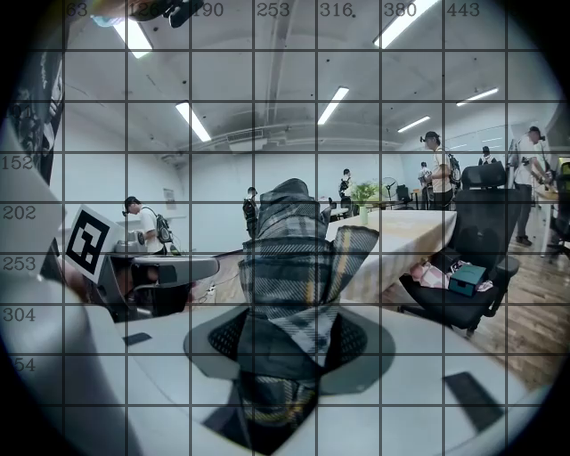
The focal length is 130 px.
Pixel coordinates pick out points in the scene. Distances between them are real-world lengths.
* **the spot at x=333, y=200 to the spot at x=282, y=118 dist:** 3.26 m
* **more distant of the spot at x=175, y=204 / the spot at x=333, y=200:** the spot at x=333, y=200
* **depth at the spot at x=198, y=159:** 3.62 m
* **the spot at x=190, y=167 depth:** 3.60 m
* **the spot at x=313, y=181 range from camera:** 4.49 m
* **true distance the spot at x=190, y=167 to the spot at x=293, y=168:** 3.46 m
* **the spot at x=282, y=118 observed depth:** 3.50 m
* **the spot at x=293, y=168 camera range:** 4.30 m
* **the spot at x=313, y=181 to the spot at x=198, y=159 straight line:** 3.95 m
